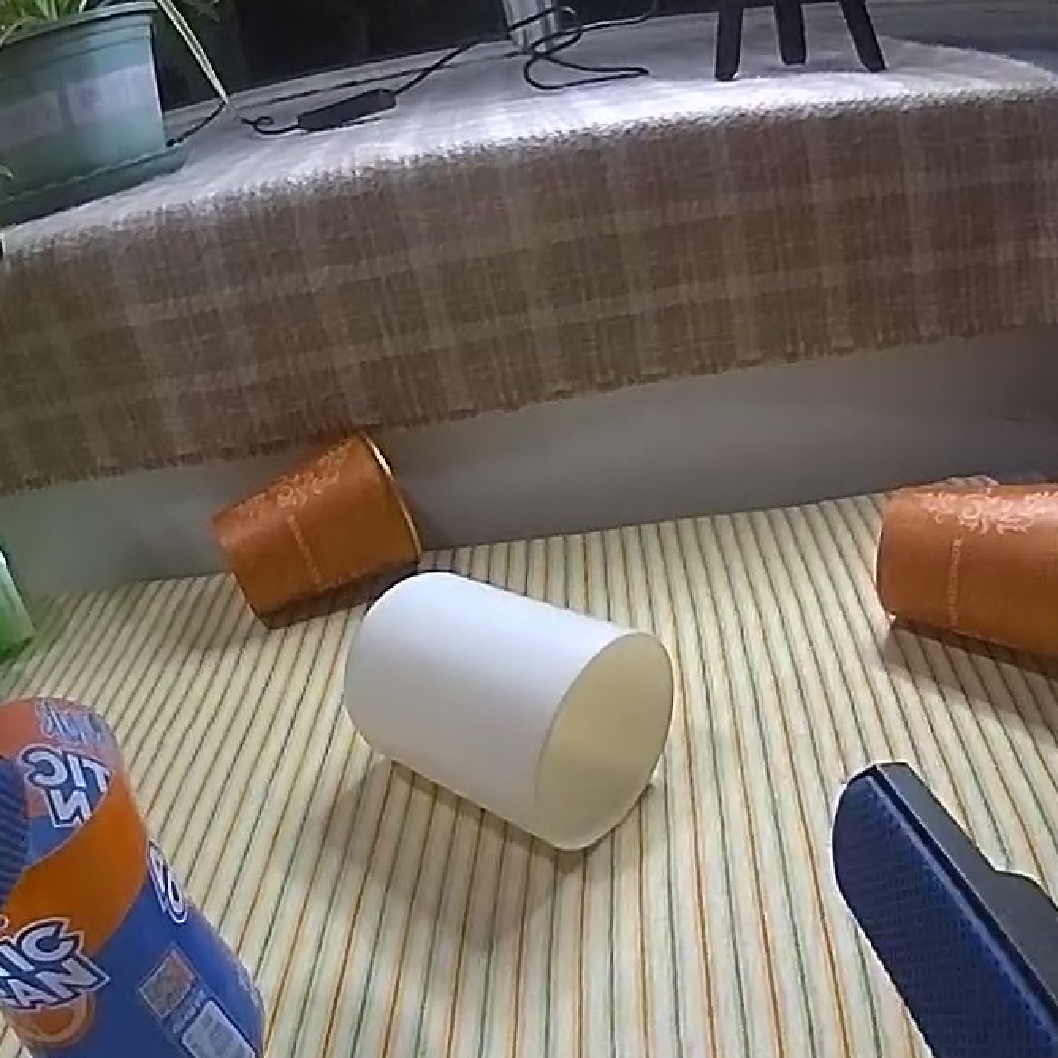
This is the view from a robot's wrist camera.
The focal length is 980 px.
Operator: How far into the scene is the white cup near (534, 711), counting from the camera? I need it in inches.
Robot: 10.8 inches from the camera.
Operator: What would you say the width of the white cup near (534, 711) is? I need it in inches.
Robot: The white cup near (534, 711): about 2.6 inches.
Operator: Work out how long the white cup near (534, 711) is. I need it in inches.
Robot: I'd say 4.3 inches.
